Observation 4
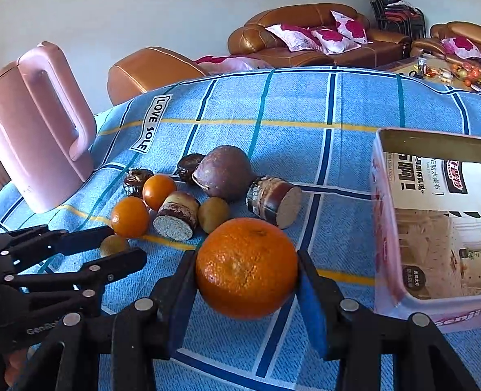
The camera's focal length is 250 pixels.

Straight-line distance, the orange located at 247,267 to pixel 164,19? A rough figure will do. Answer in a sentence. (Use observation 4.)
The distance separating the orange located at 247,267 and pixel 164,19 is roughly 93 in.
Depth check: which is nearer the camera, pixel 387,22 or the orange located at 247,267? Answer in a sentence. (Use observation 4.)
Checking pixel 387,22 against the orange located at 247,267, the one with less depth is the orange located at 247,267.
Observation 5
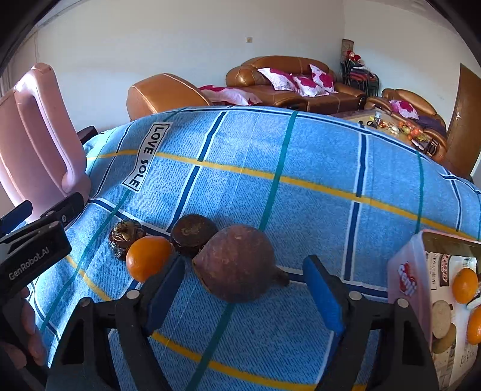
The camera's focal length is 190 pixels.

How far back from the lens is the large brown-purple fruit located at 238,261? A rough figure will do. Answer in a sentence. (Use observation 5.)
The photo places the large brown-purple fruit located at 238,261 at a depth of 4 in.
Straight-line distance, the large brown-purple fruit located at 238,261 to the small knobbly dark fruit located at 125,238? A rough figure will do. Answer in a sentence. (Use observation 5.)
The small knobbly dark fruit located at 125,238 lies at a distance from the large brown-purple fruit located at 238,261 of about 4 in.
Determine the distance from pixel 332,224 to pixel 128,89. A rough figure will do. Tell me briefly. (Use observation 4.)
The straight-line distance between pixel 332,224 and pixel 128,89 is 48 in.
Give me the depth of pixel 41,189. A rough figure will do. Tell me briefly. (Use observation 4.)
Looking through the camera, pixel 41,189 is about 11 in away.
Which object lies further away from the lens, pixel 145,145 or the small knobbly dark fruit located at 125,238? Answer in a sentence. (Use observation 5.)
Of the two, pixel 145,145 and the small knobbly dark fruit located at 125,238, the farther is pixel 145,145.
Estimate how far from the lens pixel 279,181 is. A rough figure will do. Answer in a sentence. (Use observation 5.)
Relative to the camera, pixel 279,181 sits at a depth of 6 in.
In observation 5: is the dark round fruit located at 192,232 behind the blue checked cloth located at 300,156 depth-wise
nope
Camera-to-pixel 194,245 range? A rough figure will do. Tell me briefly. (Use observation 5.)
Pixel 194,245 sits 5 in from the camera.
